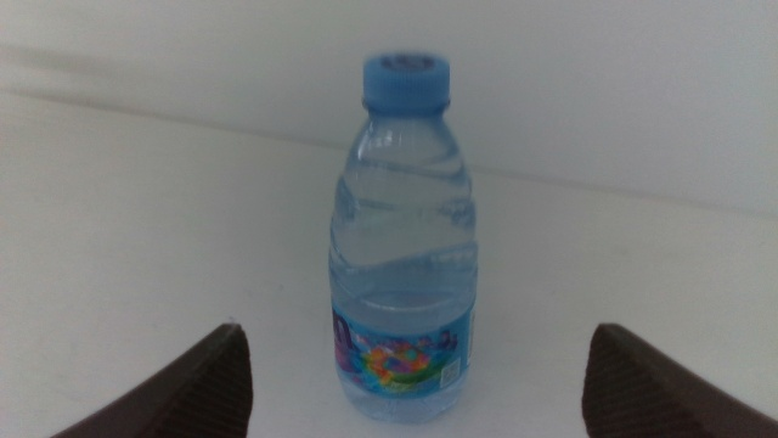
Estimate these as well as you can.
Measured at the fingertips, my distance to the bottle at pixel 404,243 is 0.091 metres.
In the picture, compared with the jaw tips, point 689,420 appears lower.
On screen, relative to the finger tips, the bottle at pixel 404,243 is higher.
